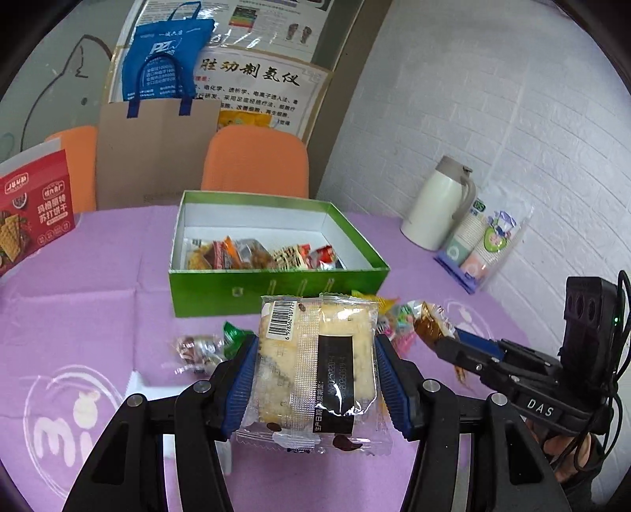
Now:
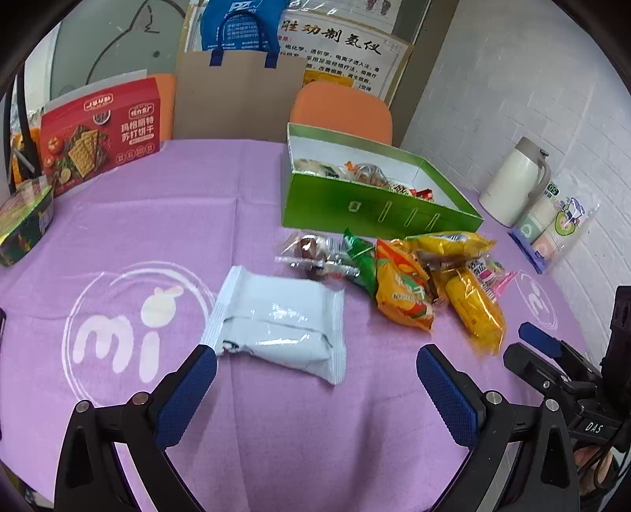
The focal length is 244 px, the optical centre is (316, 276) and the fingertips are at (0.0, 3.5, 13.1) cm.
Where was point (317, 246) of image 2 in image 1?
[195, 353]
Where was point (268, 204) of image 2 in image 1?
[164, 292]
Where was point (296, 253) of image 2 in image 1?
[179, 359]
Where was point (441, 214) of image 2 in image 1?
[335, 279]
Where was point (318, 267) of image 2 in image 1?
[199, 370]
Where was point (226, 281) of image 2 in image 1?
[128, 387]
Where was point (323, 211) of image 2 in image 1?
[210, 299]
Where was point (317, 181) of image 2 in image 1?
[194, 277]
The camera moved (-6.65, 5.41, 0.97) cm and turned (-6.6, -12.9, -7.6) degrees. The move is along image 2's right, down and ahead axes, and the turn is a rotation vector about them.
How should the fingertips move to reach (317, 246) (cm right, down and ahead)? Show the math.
In image 1: (195, 353)
Lens distortion: too large to triangulate
Depth ≈ 20.0 cm
Right of the camera = (x − centre x) × depth ÷ focal length = (317 − 316) × 20.0 ÷ 244 = 0.1 cm
Down from the camera = (y − centre y) × depth ÷ focal length = (246 − 276) × 20.0 ÷ 244 = -2.5 cm
Offset = (right, down, depth) − fingertips = (0.1, -2.5, 20.0) − (0.0, 3.5, 13.1) = (0.1, -6.0, 6.9) cm
Would the fingertips close on that exact spot? no
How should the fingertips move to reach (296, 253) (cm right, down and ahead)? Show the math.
In image 1: (179, 359)
Lens distortion: too large to triangulate
Depth ≈ 20.4 cm
Right of the camera = (x − centre x) × depth ÷ focal length = (296 − 316) × 20.4 ÷ 244 = -1.7 cm
Down from the camera = (y − centre y) × depth ÷ focal length = (253 − 276) × 20.4 ÷ 244 = -1.9 cm
Offset = (right, down, depth) − fingertips = (-1.7, -1.9, 20.4) − (0.0, 3.5, 13.1) = (-1.7, -5.4, 7.3) cm
Would the fingertips close on that exact spot? no
